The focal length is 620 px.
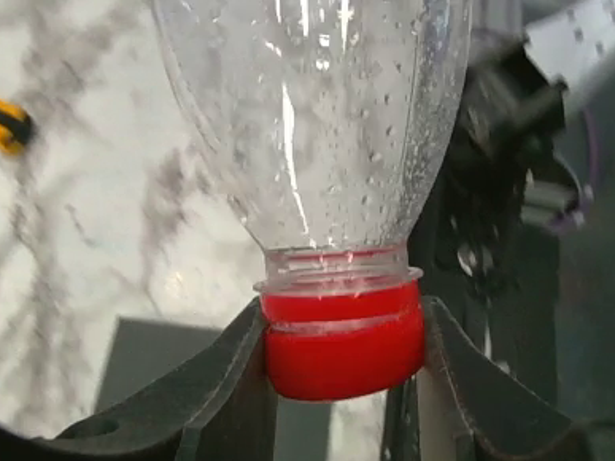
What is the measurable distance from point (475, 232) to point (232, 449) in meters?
0.474

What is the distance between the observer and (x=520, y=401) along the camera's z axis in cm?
8.3

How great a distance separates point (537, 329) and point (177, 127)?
36.1cm

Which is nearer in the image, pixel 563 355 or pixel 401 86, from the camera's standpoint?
pixel 401 86

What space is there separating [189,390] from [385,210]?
0.051 metres

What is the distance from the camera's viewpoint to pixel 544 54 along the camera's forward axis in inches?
17.30

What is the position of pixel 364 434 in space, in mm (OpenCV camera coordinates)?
(43, 151, 459)

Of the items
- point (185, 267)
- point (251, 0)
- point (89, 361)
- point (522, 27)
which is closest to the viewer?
point (251, 0)

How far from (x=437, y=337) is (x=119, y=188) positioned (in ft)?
1.523

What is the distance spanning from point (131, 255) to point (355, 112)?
16.63 inches

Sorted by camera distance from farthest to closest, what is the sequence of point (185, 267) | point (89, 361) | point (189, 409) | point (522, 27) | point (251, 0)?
point (522, 27)
point (185, 267)
point (89, 361)
point (251, 0)
point (189, 409)

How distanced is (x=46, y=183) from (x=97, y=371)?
0.167 meters

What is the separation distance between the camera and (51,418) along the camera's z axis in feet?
1.468

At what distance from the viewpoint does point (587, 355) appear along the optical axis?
0.501m

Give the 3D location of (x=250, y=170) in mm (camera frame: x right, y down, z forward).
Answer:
(-10, -11, 119)

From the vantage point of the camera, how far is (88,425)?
78mm

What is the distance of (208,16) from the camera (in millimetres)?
115

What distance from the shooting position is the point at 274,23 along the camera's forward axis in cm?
11.3

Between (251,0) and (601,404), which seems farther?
(601,404)

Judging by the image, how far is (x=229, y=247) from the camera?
52.1 cm

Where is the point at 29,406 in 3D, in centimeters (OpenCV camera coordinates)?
(-19.1, 12.1, 45.0)

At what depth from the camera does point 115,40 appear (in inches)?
24.09
